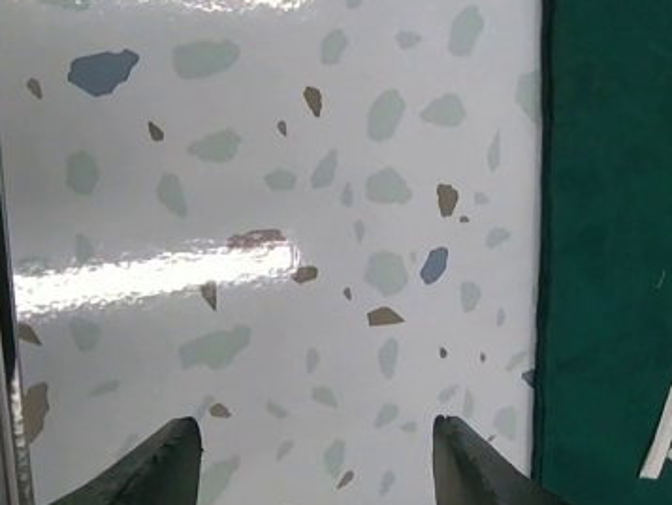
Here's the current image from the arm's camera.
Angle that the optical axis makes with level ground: 54°
